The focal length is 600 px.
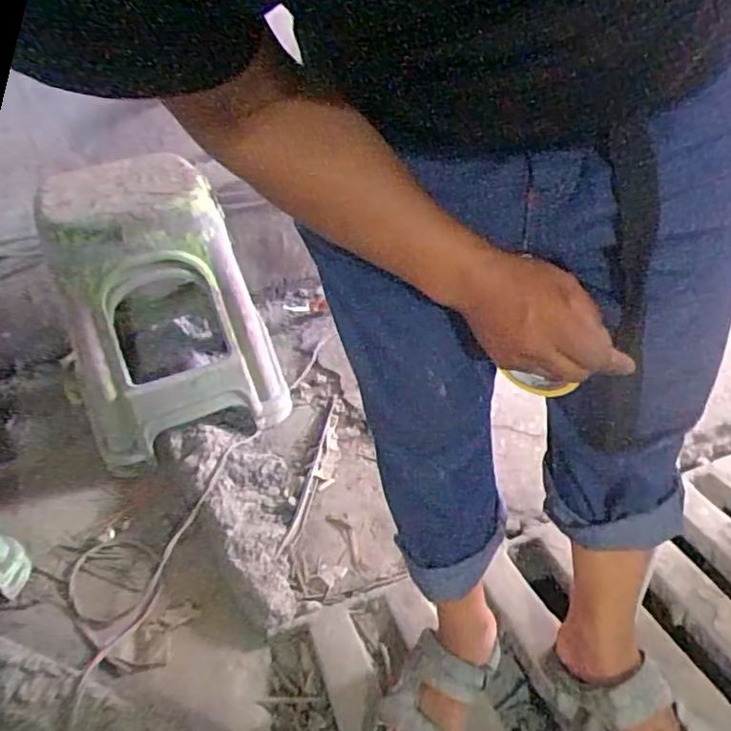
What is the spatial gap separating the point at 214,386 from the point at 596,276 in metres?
0.83

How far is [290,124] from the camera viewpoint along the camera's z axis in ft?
1.39

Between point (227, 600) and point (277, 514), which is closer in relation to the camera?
point (227, 600)

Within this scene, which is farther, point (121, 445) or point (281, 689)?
point (121, 445)

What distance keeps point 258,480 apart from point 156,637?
333mm

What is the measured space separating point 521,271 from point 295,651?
26.85 inches

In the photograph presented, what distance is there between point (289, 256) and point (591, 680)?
1.29 meters

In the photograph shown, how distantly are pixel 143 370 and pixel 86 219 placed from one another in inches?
12.94

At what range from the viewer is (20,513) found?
1.01m

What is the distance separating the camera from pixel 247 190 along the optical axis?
1622mm

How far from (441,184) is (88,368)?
79.5 centimetres

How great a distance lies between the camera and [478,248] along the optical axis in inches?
17.16

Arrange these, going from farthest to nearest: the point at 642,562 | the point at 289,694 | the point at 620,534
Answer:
the point at 289,694
the point at 642,562
the point at 620,534

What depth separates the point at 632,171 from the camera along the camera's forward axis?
0.47 m

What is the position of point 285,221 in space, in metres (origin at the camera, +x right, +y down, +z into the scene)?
(-0.228, -0.412, 1.719)

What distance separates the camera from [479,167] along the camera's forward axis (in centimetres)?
47.6

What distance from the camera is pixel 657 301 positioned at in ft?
1.65

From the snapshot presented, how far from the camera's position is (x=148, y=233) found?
3.279 feet

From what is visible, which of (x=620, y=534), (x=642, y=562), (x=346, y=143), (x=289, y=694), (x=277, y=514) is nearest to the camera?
(x=346, y=143)

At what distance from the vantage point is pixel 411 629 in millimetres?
872

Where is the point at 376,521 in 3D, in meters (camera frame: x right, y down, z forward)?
(0.019, 0.276, 1.059)

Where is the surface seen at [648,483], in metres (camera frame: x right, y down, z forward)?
(0.276, 0.115, 0.584)

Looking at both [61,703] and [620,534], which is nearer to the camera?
[620,534]
